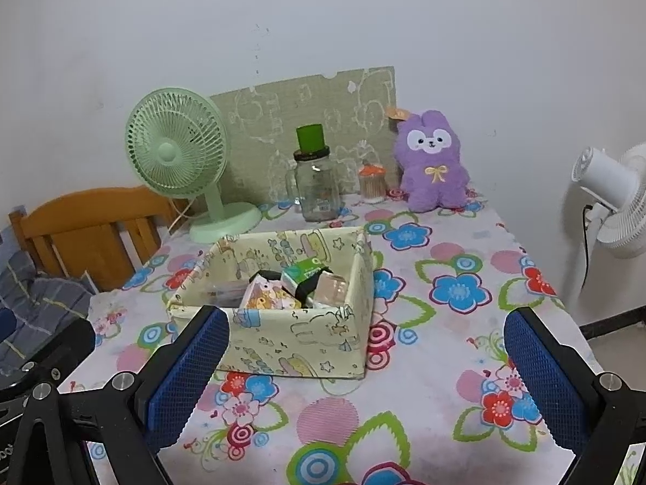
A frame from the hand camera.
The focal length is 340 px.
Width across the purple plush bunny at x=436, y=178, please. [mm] approx. 117mm
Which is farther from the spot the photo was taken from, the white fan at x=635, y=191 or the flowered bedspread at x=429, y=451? the white fan
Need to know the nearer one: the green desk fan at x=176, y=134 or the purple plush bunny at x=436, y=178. the green desk fan
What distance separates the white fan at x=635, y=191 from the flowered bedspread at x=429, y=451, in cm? approx. 68.5cm
